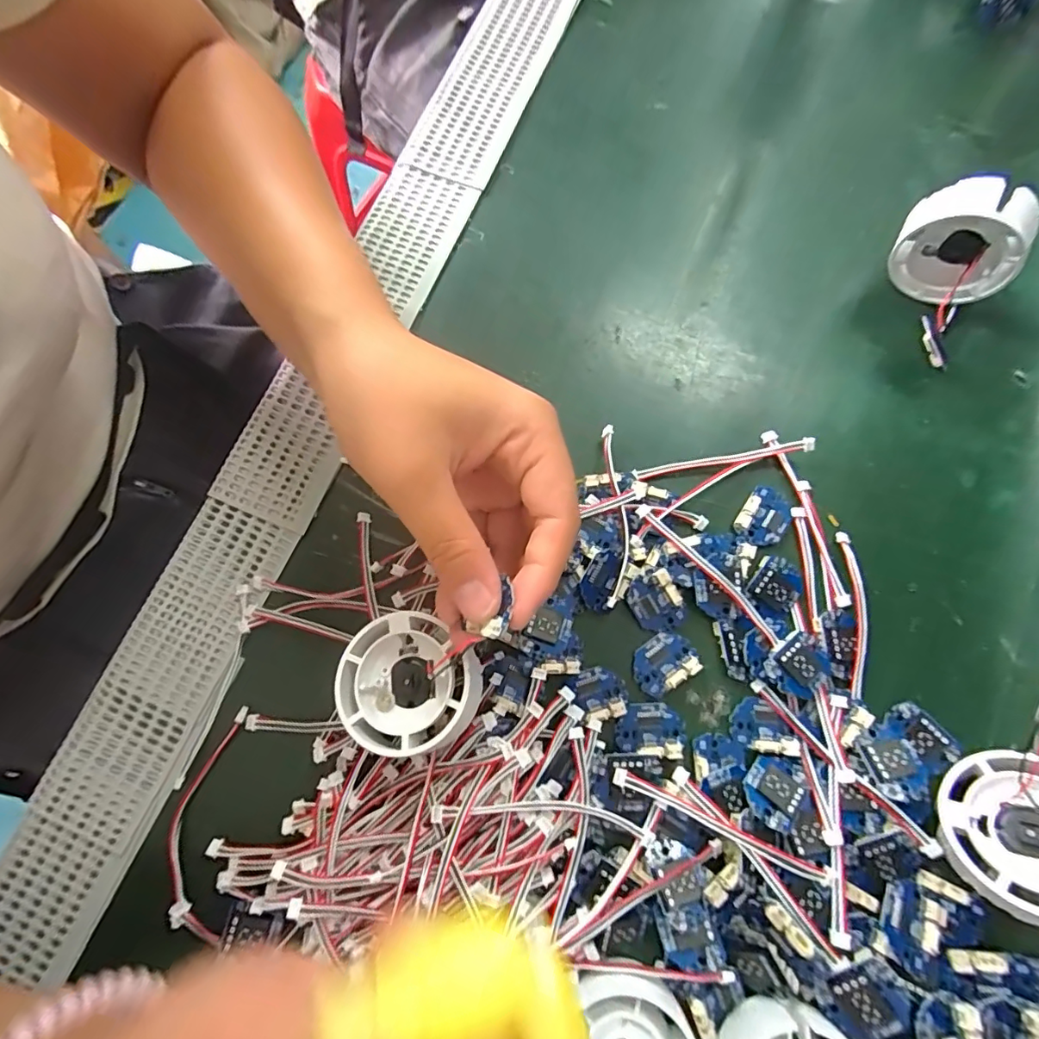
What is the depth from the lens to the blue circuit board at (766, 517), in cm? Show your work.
Opposite edges: (777, 492), (747, 542)
Actual span across the line of sight ≈ 2.8 cm
Span in pixels = √((777 − 747)² + (542 − 492)²) = 58 px
Focal length ≈ 530 px
Distance from the camera = focal length × actual span ÷ span in pixels = 530 × 2.8 ÷ 58 = 25.6 cm
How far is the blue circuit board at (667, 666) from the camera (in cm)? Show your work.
Opposite edges: (636, 683), (690, 645)
Actual span across the line of sight ≈ 2.9 cm
Span in pixels = √((690 − 636)² + (683 − 645)²) = 66 px
Distance from the camera = focal length × actual span ÷ span in pixels = 530 × 2.9 ÷ 66 = 23.3 cm
